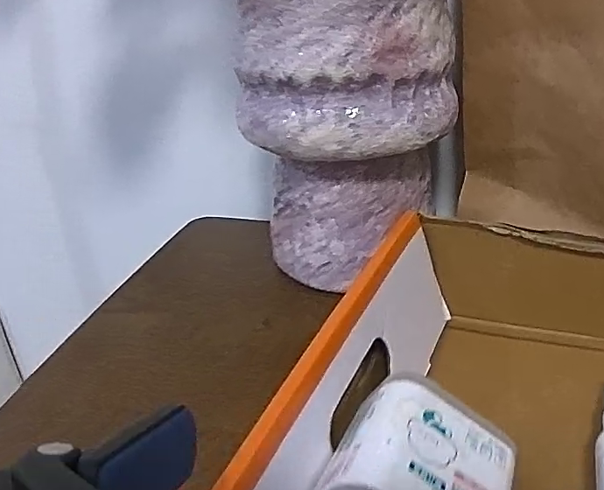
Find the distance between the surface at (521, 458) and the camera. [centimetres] 27.6 cm
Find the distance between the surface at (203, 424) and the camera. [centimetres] 32.0 cm
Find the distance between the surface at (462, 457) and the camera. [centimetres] 22.0 cm
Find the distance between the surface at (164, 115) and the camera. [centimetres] 54.7 cm
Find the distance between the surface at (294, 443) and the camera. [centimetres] 21.9 cm
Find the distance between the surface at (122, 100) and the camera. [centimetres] 55.7 cm
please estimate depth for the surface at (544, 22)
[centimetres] 34.9 cm
